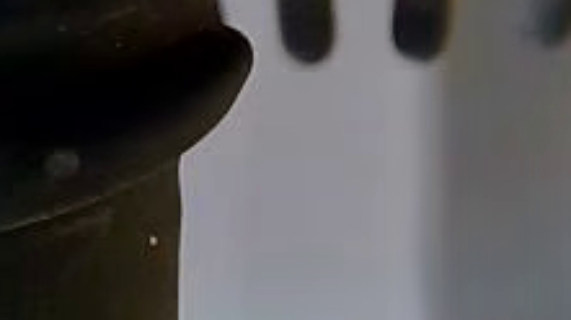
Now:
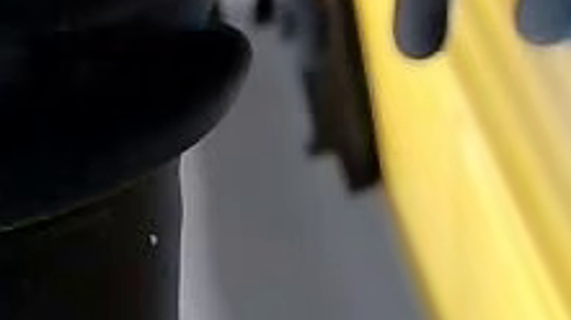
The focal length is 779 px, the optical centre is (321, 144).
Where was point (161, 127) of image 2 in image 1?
on the gripper
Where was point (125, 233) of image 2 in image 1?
on the gripper
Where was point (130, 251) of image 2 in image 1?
on the gripper
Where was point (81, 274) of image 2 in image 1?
on the gripper
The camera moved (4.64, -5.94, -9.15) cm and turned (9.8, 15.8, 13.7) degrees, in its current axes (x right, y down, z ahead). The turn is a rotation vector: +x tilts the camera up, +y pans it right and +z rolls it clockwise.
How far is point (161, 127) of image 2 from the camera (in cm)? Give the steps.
Same point in image 1: it moves with the camera, so can't triangulate
Estimated depth ≈ 6.4 cm
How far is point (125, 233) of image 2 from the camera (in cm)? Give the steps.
Same point in image 1: it moves with the camera, so can't triangulate
Estimated depth ≈ 6.9 cm
